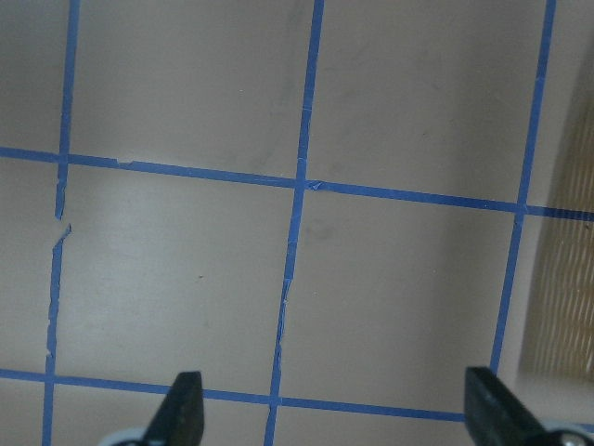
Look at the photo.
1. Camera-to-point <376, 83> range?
about 44 centimetres
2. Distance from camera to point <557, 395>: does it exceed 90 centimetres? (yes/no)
no
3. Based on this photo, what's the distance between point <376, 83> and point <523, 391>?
about 38 centimetres
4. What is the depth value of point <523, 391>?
about 48 centimetres
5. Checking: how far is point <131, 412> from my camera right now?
about 48 centimetres
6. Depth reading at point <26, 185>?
about 45 centimetres
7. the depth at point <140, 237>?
about 46 centimetres
